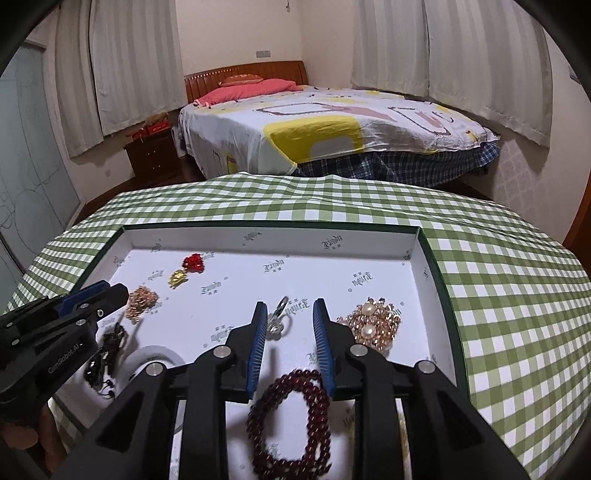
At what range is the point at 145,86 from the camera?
4.547ft

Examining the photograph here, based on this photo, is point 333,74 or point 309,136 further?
point 333,74

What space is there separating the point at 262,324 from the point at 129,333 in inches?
5.91

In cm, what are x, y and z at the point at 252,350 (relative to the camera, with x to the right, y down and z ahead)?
(-1.3, 3.6, 7.8)

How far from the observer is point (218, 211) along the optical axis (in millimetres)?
279

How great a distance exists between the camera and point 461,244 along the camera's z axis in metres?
0.198

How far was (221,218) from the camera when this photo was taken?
0.268 m

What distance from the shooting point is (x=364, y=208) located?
250 millimetres

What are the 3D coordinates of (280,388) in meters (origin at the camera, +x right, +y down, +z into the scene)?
(-0.005, 0.081, 0.118)

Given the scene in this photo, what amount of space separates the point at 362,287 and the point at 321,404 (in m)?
0.100

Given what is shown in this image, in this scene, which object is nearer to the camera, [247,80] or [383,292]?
[383,292]

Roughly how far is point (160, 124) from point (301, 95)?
134.9cm

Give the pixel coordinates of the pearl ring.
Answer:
(278, 321)

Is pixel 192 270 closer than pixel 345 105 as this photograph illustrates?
Yes

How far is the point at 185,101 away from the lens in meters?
1.674

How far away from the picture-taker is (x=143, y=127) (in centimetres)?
152.5

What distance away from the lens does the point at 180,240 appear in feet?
0.746

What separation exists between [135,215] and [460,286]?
0.452 m
